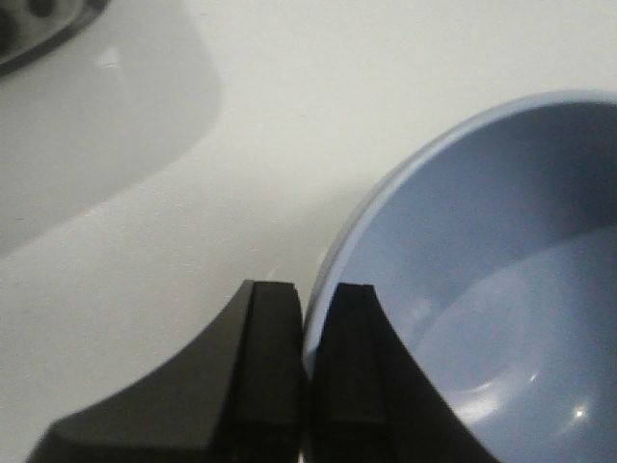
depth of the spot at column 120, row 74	12.2 inches
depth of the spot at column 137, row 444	2.4 inches
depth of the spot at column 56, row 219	11.3 inches
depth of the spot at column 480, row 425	6.4 inches
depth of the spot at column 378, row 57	13.2 inches
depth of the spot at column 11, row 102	11.7 inches
